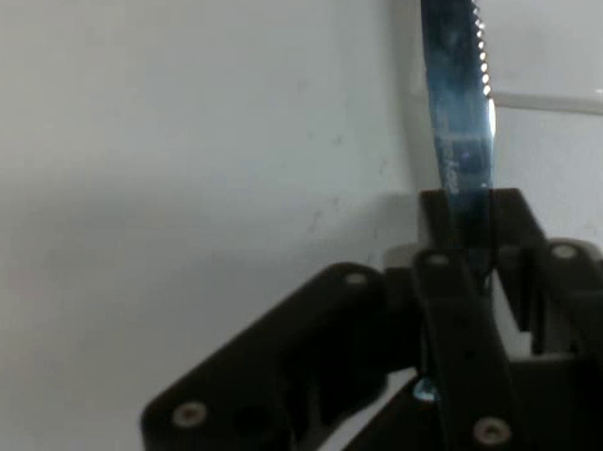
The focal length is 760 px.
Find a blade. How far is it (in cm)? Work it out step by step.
Location: (462, 104)
Endpoints: (426, 68), (486, 60)
Apparent size = sqrt((486 - 426)^2 + (68 - 60)^2) = 61 px
Real size ≈ 1.5 cm
Depth = focal length * real size / apparent size = 760 * 1.5 / 61 = 18.7 cm
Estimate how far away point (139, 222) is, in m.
0.23
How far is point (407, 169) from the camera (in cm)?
22.5
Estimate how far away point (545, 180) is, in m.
0.22
